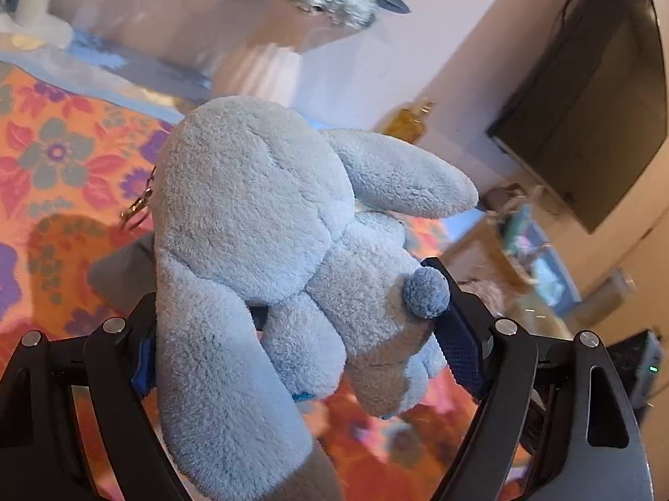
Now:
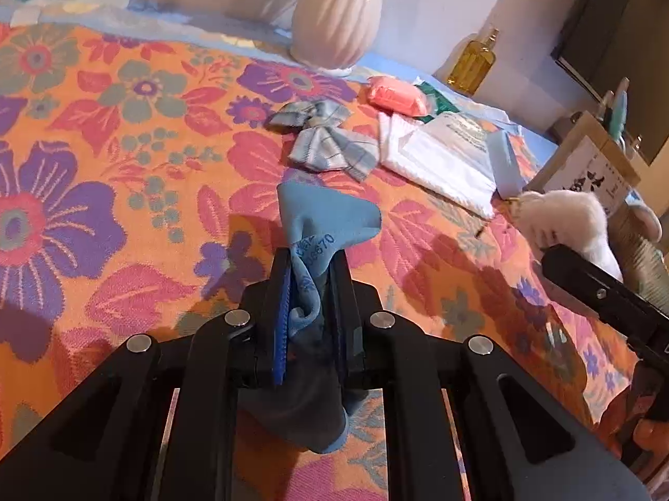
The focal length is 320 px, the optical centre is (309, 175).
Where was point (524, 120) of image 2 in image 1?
hidden
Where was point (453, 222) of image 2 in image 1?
hidden
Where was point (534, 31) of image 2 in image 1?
[476, 103]
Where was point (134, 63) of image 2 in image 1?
[55, 121]
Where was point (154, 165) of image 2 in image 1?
[50, 234]
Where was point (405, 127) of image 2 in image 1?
hidden
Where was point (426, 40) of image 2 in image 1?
[357, 105]
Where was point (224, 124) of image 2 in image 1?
[114, 198]
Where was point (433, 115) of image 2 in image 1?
hidden
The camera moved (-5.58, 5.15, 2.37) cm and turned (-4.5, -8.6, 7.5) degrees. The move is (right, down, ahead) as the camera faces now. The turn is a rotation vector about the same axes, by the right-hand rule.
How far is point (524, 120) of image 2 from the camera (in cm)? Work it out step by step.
In image 1: hidden, so can't triangulate
Estimated depth ≈ 59.7 cm
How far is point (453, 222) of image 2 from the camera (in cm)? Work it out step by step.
In image 1: hidden, so can't triangulate
Estimated depth ≈ 21.7 cm
